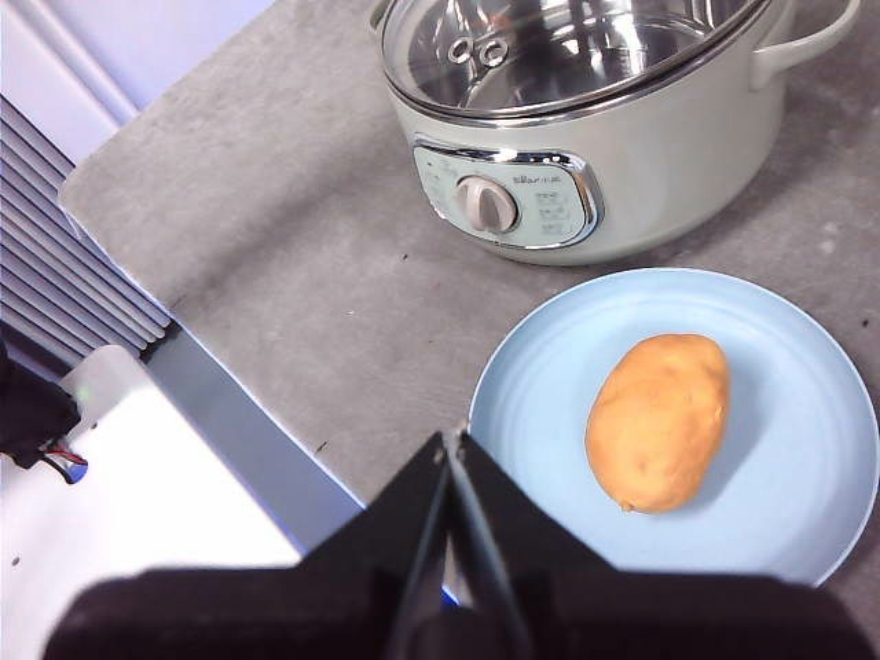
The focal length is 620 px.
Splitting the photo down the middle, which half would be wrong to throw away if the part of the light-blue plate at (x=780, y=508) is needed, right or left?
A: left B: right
B
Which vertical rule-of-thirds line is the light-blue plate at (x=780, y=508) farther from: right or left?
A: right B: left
B
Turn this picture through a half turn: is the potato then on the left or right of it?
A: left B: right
A
